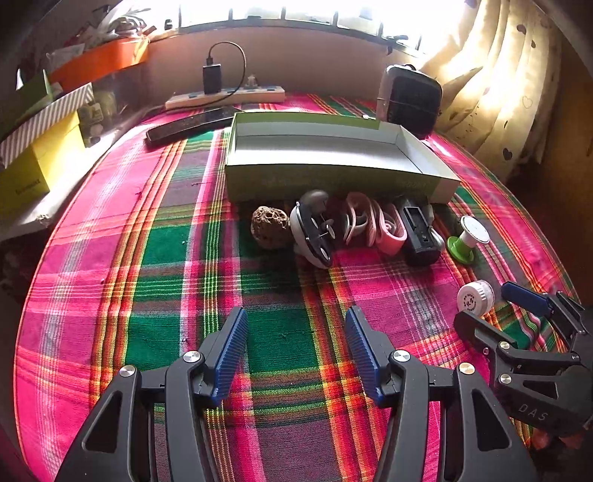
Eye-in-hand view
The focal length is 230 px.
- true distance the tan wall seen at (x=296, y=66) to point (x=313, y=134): 0.386m
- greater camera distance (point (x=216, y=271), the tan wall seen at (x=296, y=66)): the tan wall seen at (x=296, y=66)
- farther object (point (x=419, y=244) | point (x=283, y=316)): point (x=419, y=244)
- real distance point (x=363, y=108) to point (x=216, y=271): 0.527m
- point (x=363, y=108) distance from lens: 0.480m
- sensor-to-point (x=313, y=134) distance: 0.292m
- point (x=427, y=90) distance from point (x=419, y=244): 0.329m
